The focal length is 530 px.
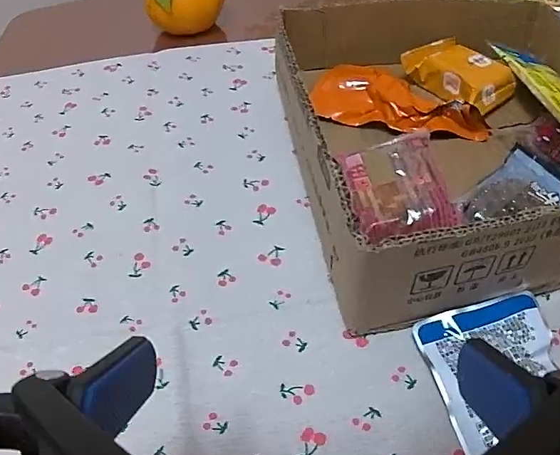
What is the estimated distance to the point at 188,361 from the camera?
0.268 m

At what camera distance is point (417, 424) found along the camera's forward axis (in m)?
0.242

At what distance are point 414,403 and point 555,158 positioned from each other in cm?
19.0

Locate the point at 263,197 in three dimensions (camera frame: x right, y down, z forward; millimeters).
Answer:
(-11, -19, 346)

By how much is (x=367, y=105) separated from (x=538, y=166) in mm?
128

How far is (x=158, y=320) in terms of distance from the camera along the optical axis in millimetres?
284

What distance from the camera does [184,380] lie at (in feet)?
0.855

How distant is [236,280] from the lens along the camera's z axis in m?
0.302

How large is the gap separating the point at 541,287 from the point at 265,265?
0.164m

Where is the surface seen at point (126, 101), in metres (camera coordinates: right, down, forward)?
(-0.129, -0.104, 0.422)

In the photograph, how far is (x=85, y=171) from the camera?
14.45 inches

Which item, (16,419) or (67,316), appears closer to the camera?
(16,419)

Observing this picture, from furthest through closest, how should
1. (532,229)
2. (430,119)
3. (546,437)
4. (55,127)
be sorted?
(55,127) > (430,119) > (532,229) > (546,437)

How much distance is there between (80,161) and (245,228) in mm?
144

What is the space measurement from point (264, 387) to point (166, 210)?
13.9 centimetres

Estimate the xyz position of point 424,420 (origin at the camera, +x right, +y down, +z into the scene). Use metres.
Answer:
(0.070, 0.096, 0.243)

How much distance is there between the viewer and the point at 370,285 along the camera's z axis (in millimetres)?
237

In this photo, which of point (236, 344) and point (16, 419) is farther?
point (236, 344)

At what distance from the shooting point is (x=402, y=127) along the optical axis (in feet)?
1.170

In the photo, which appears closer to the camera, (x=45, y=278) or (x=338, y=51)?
(x=45, y=278)

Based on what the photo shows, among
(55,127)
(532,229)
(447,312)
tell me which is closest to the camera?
(532,229)

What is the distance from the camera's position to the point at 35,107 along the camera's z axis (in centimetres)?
42.5
